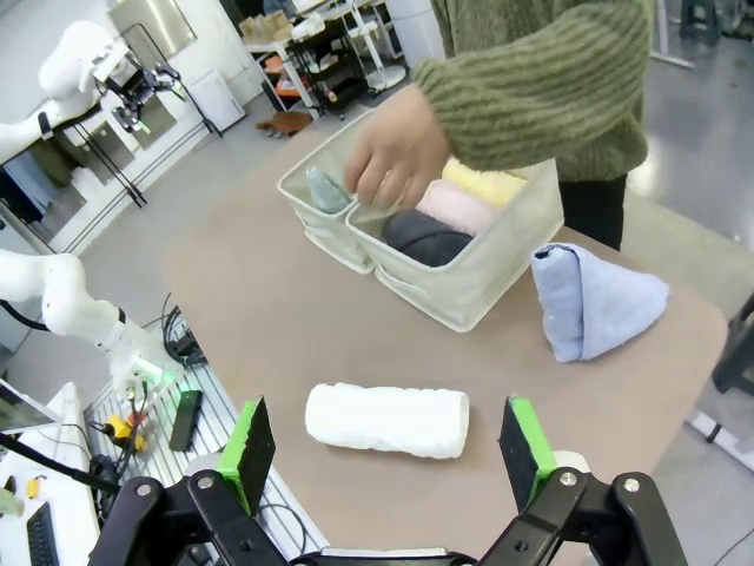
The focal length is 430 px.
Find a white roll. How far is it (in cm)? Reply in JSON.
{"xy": [422, 423], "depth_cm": 47.5}
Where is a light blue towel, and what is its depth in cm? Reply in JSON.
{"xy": [597, 303], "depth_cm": 44.5}
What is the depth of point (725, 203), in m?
1.483
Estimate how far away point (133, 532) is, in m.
0.074
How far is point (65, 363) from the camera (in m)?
2.594
